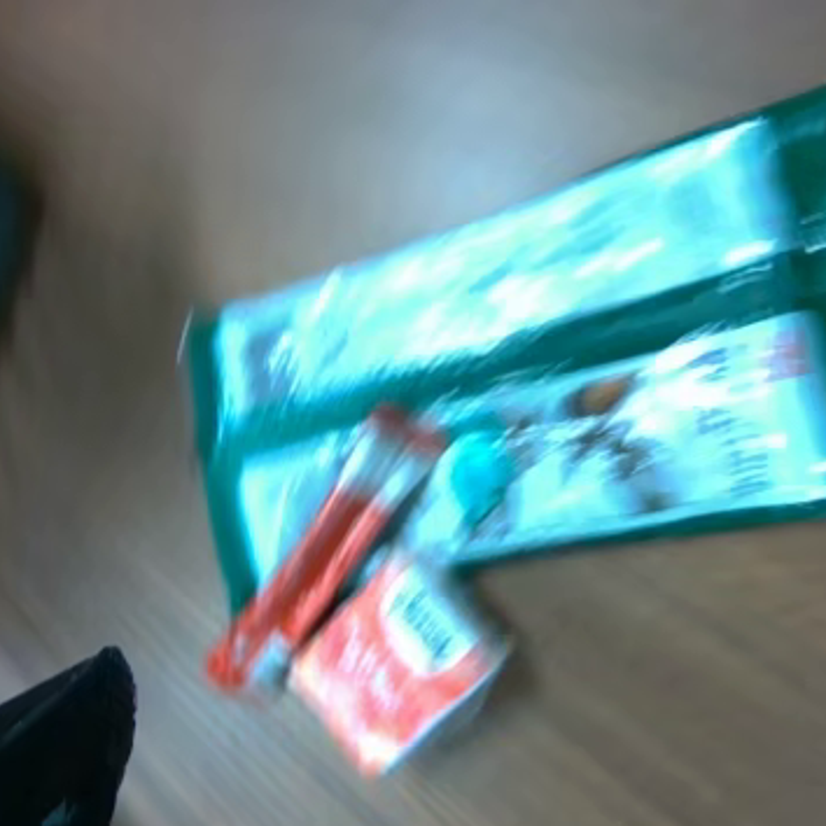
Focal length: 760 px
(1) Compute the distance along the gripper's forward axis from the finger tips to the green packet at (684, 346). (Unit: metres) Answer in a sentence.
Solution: The forward offset of the green packet at (684, 346) from the gripper's fingertips along the approach axis is 0.176 metres.
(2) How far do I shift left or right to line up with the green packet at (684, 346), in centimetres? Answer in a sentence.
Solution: To be in line with the green packet at (684, 346), the fingertips should slide 6.3 centimetres right.
